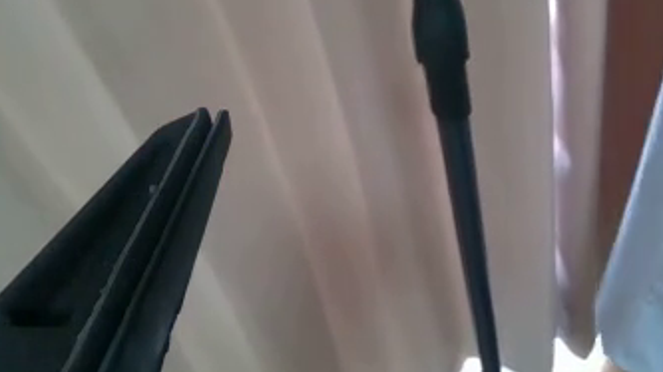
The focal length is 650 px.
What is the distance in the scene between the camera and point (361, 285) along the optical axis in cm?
83.4

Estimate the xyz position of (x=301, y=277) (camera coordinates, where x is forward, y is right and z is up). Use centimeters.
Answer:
(82.4, -3.6, -11.1)

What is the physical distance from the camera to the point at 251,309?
78.5cm

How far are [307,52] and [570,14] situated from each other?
247 mm

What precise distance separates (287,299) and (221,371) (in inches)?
6.18

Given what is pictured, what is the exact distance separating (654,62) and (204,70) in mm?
450

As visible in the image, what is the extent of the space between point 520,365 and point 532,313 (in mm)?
162

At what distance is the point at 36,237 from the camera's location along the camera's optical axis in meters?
0.69

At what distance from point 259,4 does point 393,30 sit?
5.16 inches

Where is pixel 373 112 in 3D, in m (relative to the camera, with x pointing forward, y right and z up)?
(0.651, 0.041, 0.075)

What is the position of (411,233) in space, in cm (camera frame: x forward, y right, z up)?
(79.7, 9.7, -5.7)

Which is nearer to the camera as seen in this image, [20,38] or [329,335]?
[20,38]

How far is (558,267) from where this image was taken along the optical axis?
2.799 feet

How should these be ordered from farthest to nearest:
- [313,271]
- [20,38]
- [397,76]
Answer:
[313,271]
[397,76]
[20,38]

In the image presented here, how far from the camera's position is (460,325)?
994 mm

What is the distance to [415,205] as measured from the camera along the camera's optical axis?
778 millimetres

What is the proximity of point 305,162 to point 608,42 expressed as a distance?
33.4 cm

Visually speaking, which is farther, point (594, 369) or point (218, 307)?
point (594, 369)

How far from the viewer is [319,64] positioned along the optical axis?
0.58 meters

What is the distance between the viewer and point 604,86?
65.4 cm

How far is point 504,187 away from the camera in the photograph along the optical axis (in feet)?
2.44

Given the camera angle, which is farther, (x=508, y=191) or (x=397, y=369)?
(x=397, y=369)

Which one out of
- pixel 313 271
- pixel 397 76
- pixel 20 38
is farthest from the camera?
pixel 313 271
